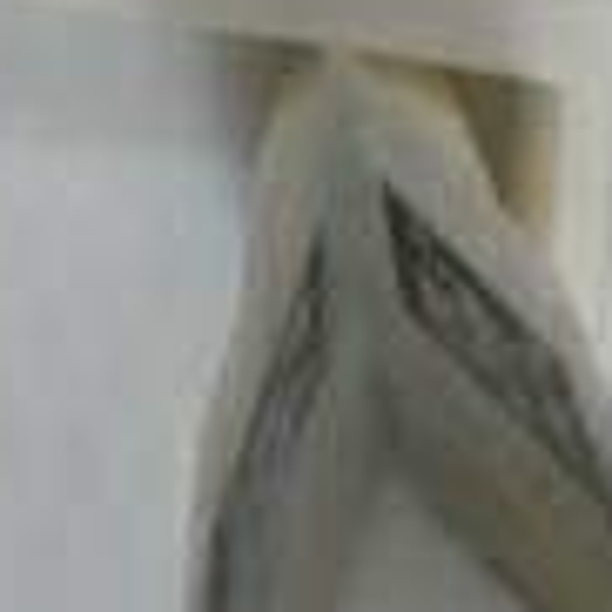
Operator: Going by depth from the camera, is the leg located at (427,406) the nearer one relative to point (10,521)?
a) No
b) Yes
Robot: b
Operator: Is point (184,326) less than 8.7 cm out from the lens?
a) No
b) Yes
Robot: a
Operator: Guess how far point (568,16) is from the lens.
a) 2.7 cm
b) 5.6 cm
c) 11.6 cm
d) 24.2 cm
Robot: c
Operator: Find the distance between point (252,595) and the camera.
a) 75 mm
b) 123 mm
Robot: a
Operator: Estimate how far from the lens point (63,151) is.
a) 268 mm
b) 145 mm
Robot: b
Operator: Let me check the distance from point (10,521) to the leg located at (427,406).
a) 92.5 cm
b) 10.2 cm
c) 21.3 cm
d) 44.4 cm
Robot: b
